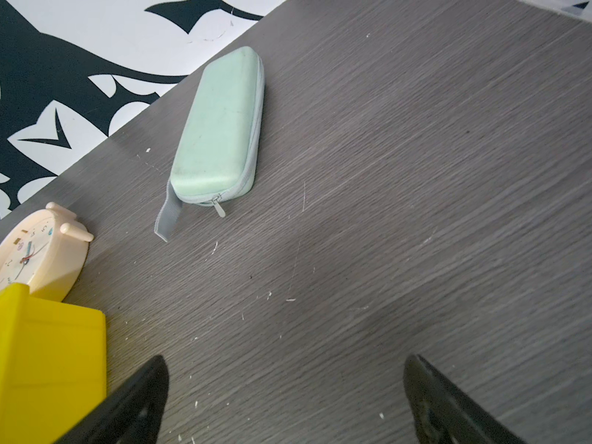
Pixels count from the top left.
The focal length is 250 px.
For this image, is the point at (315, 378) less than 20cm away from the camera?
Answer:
yep
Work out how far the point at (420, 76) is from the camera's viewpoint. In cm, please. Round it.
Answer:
Close to 22cm.
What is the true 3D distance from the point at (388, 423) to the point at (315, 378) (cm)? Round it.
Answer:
approx 4cm
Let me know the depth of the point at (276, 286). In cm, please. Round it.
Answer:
Around 18cm.
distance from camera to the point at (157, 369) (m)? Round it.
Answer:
0.08m from the camera.
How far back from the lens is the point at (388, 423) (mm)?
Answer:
Maybe 130mm.
